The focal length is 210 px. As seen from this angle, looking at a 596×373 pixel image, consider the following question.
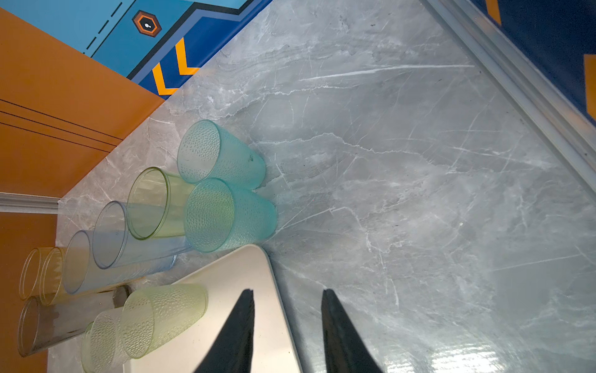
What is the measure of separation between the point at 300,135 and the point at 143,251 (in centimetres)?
27.4

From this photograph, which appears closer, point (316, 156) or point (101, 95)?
point (316, 156)

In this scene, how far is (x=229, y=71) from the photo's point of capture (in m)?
0.44

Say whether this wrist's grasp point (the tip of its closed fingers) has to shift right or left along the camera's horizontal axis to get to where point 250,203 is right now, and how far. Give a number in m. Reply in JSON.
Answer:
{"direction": "left", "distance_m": 0.048}

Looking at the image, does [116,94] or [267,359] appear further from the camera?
[116,94]

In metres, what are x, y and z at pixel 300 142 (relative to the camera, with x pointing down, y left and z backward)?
(-0.056, -0.015, -0.334)

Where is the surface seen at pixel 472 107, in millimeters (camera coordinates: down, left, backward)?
(-78, -209, -240)

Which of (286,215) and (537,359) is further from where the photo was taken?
(286,215)

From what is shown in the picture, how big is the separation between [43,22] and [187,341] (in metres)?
0.57

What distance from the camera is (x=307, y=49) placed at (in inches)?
14.23

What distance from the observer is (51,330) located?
0.34 meters

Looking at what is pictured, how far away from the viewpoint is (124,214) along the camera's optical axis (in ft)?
0.89

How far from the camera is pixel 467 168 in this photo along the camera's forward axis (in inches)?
9.12

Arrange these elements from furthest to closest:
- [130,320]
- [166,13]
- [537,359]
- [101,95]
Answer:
[101,95], [166,13], [130,320], [537,359]

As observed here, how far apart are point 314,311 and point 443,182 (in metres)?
0.22

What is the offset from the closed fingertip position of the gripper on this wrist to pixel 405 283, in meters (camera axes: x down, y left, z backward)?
(0.059, -0.132, -0.144)

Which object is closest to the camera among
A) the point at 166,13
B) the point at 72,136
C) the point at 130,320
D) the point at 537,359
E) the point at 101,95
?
the point at 537,359

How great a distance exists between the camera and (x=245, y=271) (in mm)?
333

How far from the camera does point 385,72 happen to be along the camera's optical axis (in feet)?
0.96

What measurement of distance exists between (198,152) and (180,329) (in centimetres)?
24.0

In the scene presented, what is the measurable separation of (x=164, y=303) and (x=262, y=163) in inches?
9.06

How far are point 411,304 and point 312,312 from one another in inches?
4.75

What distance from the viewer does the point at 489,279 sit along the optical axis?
20.8 centimetres

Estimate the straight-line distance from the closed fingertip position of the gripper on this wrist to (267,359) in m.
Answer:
0.27

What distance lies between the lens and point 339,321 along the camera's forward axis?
7.3 cm

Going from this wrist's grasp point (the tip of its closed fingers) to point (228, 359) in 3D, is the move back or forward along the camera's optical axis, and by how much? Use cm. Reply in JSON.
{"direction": "back", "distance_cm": 3.4}

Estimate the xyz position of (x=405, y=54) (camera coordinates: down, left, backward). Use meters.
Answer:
(-0.159, -0.156, -0.284)
